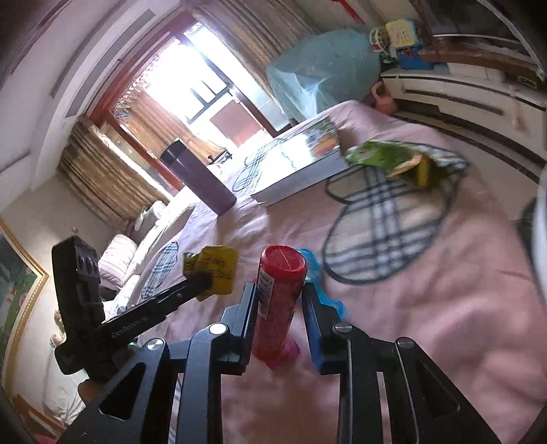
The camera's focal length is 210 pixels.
Prompt: How far does point (352, 114) sit from the red plastic tube-shaped container at (279, 293)? (in millimetres) Digits only.
Response: 411

Prompt: Estimate the camera's range to point (347, 153). (in millimetres) Digits only.
Response: 260

Prompt: Okay, how far behind point (376, 396) does the red plastic tube-shaped container at (279, 293) sit? (in millimetres) Digits only.
Response: 69

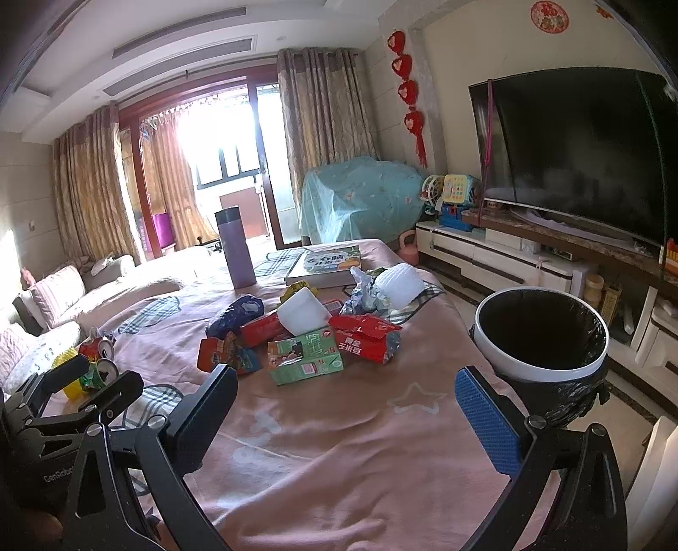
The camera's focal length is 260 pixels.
Prompt: How far does the black liner at (540, 339) sit from point (321, 301)? (in millimetres) Digits only.
Response: 396

Prompt: Estimate the camera's range to the green carton at (305, 356). (in millimetres) Digits only.
Response: 289

Prompt: Okay, how far behind the black liner at (540, 339) does point (511, 183) sit? (in millimetres) Digits only.
Response: 774

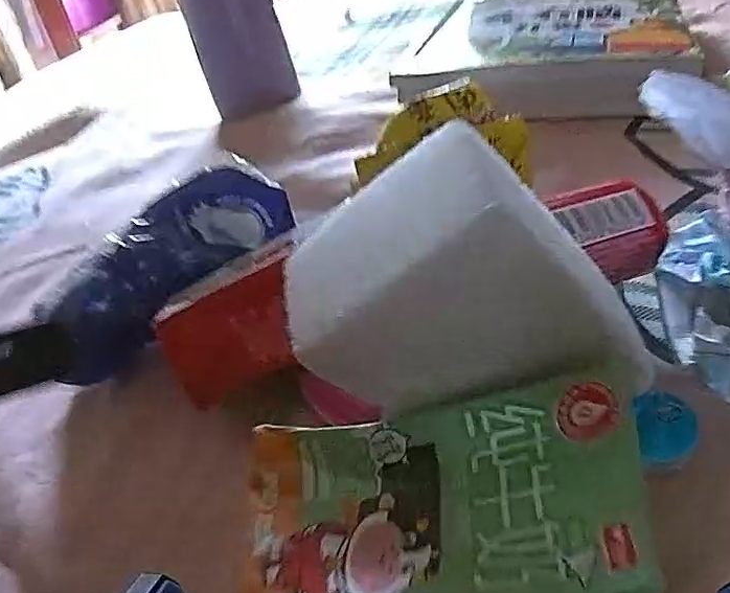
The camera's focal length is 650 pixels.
Prompt: How far does the flattened green drink carton at (462, 515) sit from point (607, 479)? (in millimetres) Digits only.
Response: 29

Prompt: Estimate the camera's range to the foam block at (462, 274). (in millimetres) Digits only.
Response: 110

Prompt: Okay, how far behind point (607, 479) does point (150, 66) sit? (in millimetres) Digits only.
Response: 1402

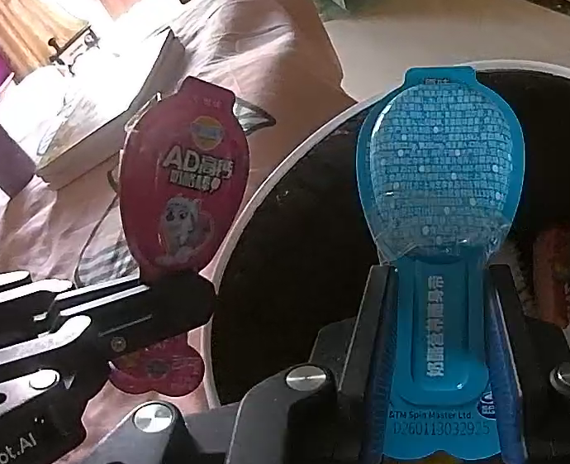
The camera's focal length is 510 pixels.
Prompt: How far does the pink wrapper at (184, 178) sit from the blue wrapper at (436, 178)? (in millimetres) Digits only.
Response: 77

Prompt: Estimate the camera's range to point (162, 384). (in millimetres) Digits only.
Response: 171

Prompt: Okay, how far behind the pink wrapper at (184, 178) does point (21, 88) sit? (in millimetres) Digits only.
Response: 2075

